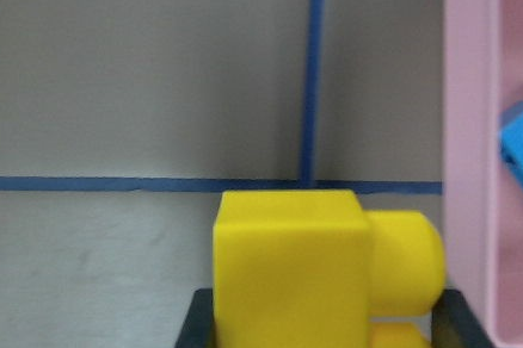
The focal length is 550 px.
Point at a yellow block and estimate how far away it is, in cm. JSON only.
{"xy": [306, 261], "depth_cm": 12.9}
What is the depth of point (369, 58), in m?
0.414
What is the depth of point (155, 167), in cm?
40.4
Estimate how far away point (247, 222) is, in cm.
13.0
